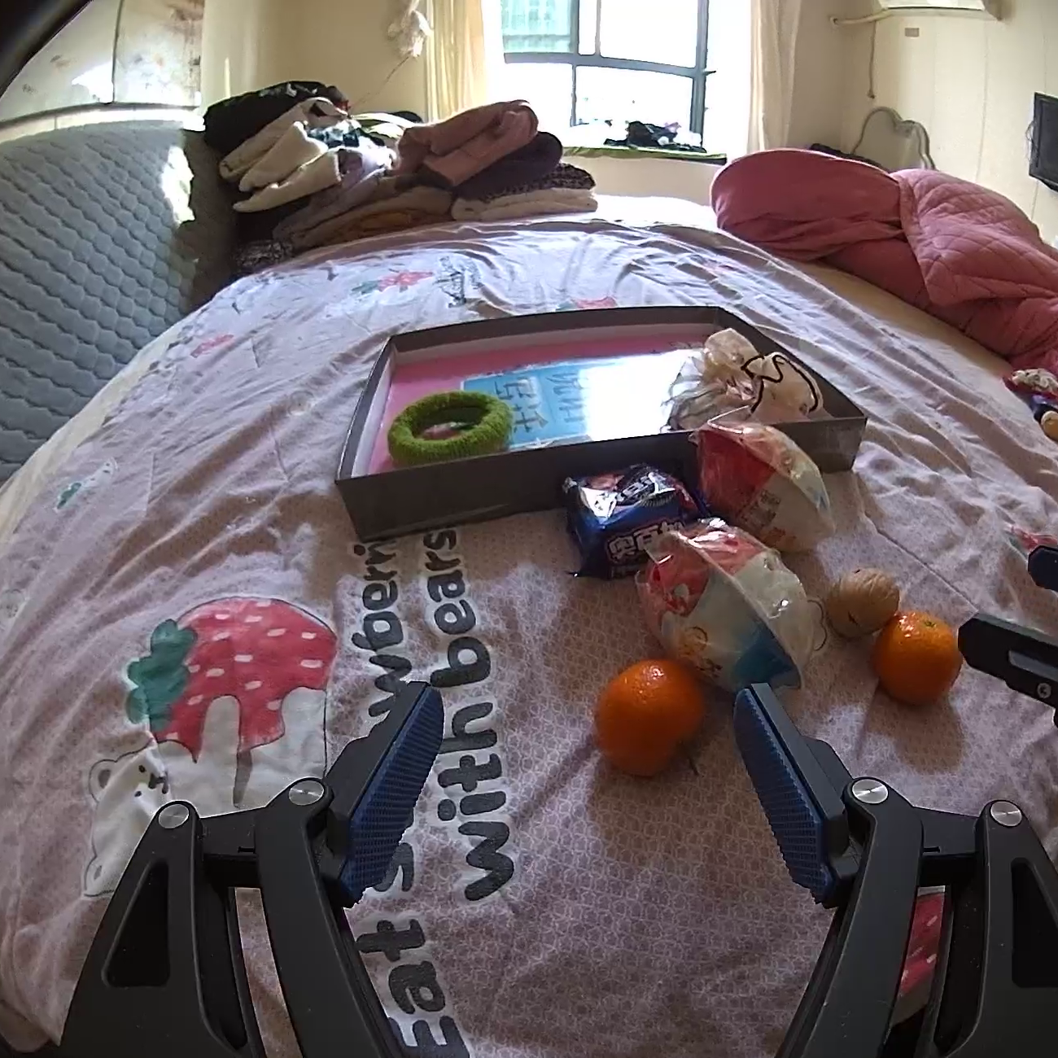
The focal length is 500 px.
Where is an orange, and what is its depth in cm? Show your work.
Position in the image: (653, 706)
Endpoints: (607, 759), (685, 667)
Span in the image = sqrt((685 - 607)**2 + (759 - 667)**2) = 121 px
Real span ~ 3.8 cm
Depth = focal length * real span / span in the image = 500 * 3.8 / 121 = 15.7 cm
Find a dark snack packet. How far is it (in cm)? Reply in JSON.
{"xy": [617, 512], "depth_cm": 20.2}
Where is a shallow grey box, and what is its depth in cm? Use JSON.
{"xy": [395, 501], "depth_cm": 23.0}
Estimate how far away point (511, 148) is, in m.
0.919
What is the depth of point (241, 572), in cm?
21.9
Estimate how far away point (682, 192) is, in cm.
237.0
